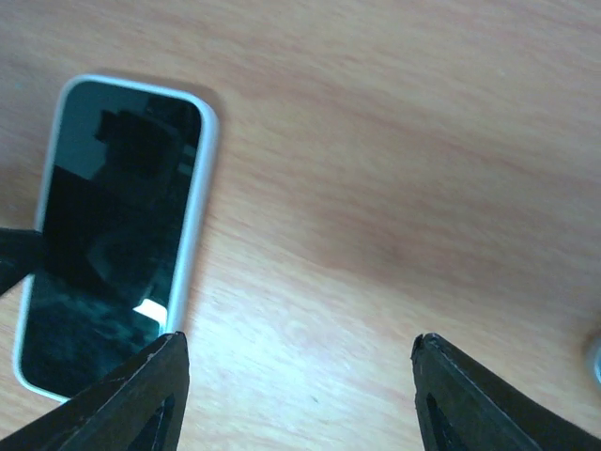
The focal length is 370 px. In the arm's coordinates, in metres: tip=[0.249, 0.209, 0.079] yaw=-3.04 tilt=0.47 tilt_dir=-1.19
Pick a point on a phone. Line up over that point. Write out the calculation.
Phone: at (132, 149)
Going straight down, the gripper lands at: (322, 299)
Error right in the image ≈ -0.084 m
Error up in the image ≈ 0.067 m
Image right, in the arm's axes = (cos(yaw), sin(yaw)) = (cos(-3.04), sin(-3.04)) = (-0.995, -0.101)
Image up, in the arm's axes = (-sin(yaw), cos(yaw)) = (0.101, -0.995)
Move = error right * image right + error up * image up = -0.084 * (-0.995, -0.101) + 0.067 * (0.101, -0.995) = (0.090, -0.058) m
New position = tip + move = (0.249, 0.209) + (0.090, -0.058) = (0.339, 0.151) m
Distance to move = sqrt(0.090^2 + (-0.058)^2) = 0.107 m
Lined up before the move (within 0.02 m)? 0.107 >= 0.02, so no
